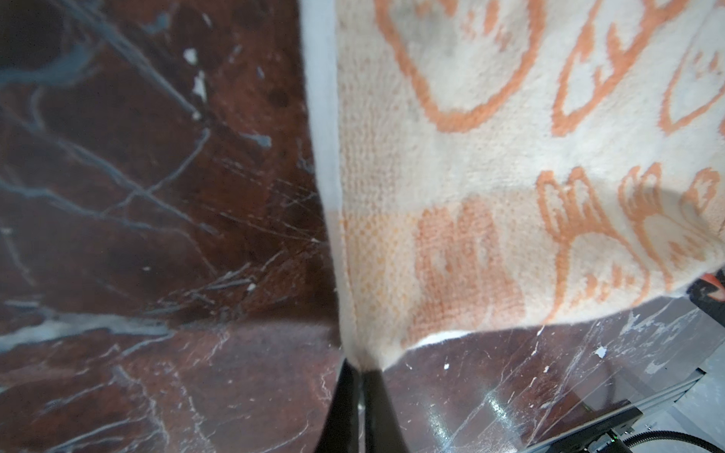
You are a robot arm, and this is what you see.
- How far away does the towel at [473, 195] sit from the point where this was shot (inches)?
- around 3.4 in
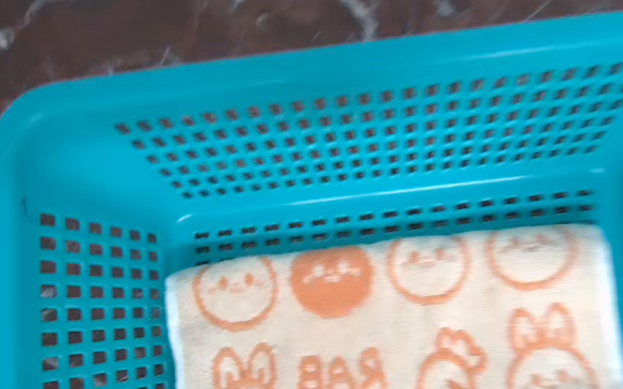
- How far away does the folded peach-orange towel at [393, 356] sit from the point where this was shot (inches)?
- around 10.9 in
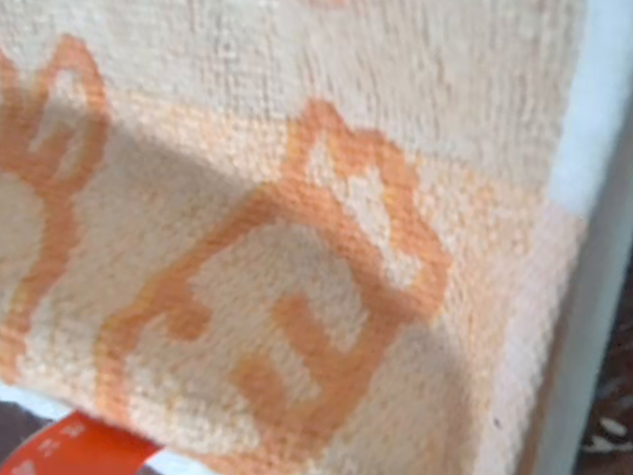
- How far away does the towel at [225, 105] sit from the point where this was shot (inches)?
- around 3.9 in
